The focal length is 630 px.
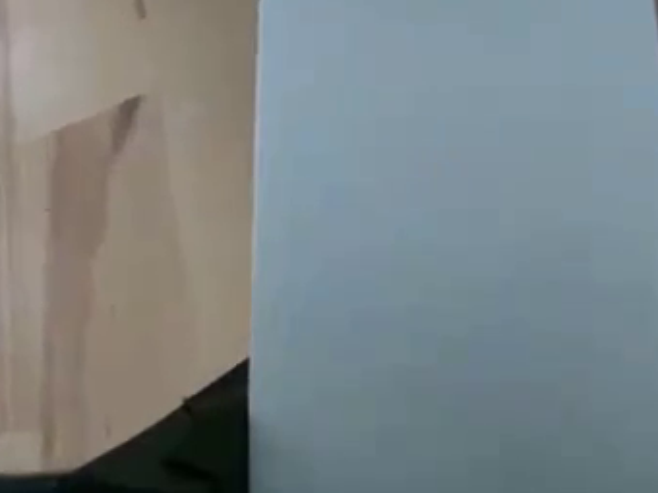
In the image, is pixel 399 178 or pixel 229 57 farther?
pixel 229 57

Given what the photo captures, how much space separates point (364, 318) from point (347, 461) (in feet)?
0.053

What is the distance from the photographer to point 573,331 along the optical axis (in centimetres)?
6.9

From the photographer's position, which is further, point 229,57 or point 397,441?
point 229,57

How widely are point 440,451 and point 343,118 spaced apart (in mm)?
42

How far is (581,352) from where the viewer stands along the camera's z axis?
6.8cm

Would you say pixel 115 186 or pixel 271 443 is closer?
pixel 271 443

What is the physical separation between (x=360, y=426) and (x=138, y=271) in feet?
0.335

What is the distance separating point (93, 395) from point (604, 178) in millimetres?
128

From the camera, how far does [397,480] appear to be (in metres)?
0.068

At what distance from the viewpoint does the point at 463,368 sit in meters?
0.070

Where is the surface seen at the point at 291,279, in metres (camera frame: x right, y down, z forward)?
(-0.004, 0.004, 0.076)

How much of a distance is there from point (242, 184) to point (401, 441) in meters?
0.095

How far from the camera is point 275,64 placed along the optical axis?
3.31 inches

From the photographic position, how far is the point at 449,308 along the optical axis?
0.072 m

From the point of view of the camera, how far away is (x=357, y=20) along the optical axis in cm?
8.3

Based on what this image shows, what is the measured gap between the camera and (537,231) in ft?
0.239

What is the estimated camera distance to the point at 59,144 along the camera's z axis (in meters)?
0.180

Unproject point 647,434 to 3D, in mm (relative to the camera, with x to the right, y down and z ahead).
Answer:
(35, 21, 65)

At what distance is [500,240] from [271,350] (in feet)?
0.097

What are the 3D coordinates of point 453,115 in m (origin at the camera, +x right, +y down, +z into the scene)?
(0.016, -0.017, 0.078)
